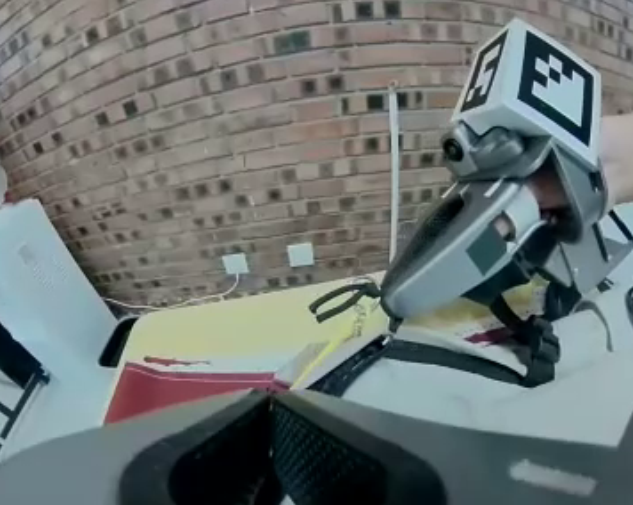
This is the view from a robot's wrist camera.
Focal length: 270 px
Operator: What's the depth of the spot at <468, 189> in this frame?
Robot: 17.7 cm
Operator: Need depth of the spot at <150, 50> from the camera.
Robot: 53.2 cm
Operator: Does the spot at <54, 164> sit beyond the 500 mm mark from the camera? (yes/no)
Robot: yes
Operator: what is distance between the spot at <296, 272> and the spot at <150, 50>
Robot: 87.4 cm
